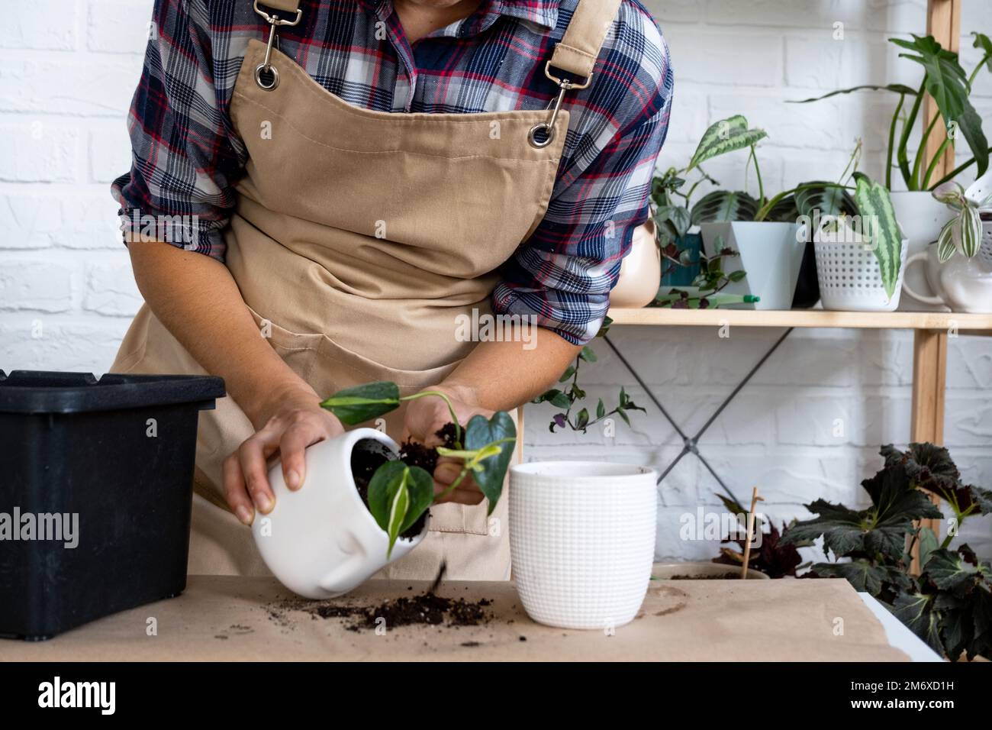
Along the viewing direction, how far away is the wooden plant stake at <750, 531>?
The depth is 1963 mm.
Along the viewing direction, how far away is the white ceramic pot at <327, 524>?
The depth is 1189 mm.
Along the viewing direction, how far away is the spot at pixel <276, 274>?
The depth is 1545 mm.
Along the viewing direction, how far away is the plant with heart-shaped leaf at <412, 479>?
The depth is 1153 mm.
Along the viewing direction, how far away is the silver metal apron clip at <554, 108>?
The depth is 1447 mm.
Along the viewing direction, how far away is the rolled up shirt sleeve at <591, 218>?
The depth is 1549 mm.
